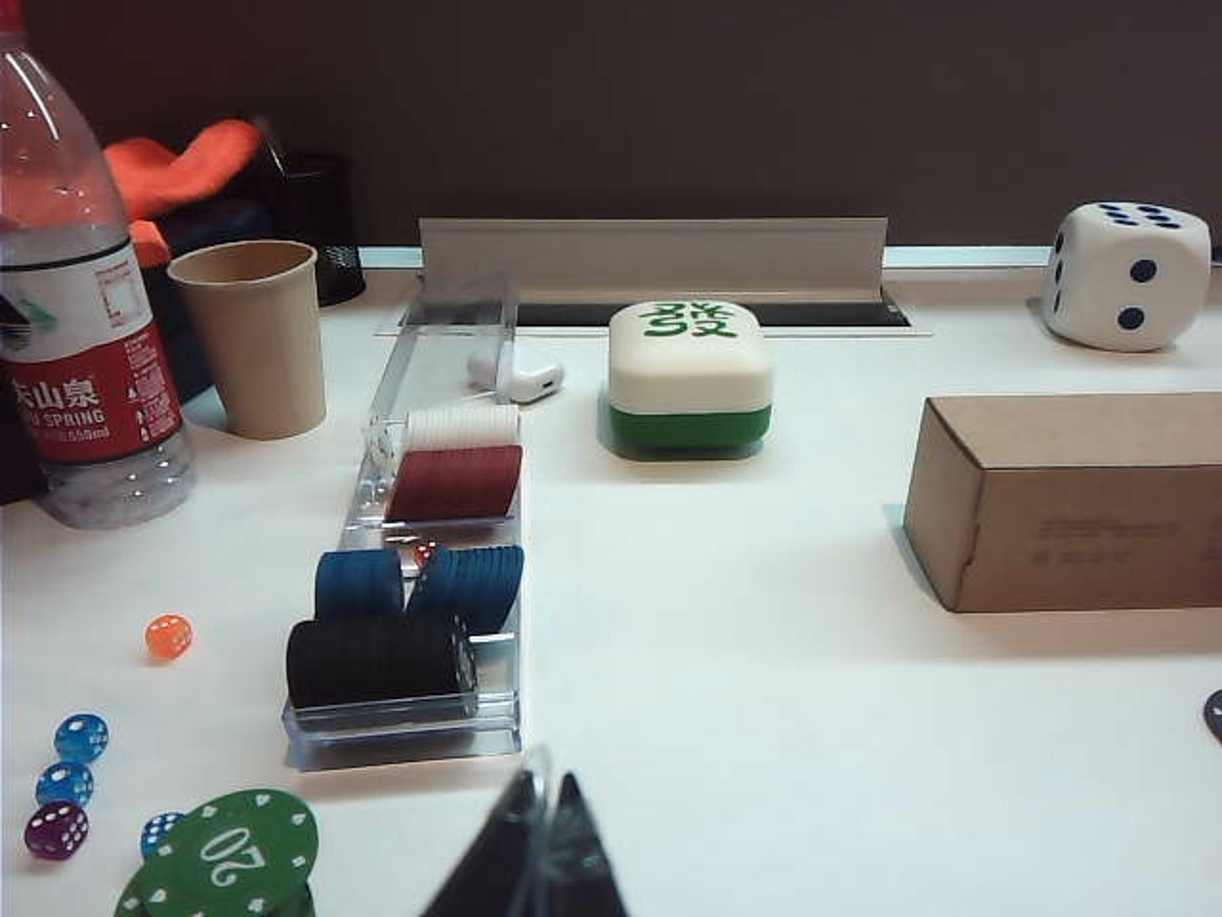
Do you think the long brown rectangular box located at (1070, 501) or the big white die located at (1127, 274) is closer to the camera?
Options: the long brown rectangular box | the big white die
the long brown rectangular box
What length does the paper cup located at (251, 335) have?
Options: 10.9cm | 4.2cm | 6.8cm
10.9cm
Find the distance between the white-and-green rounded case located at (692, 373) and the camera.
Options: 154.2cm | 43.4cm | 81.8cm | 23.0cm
43.4cm
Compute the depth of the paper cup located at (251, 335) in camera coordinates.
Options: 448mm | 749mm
448mm
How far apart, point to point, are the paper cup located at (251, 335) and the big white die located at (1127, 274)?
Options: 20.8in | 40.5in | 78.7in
20.8in
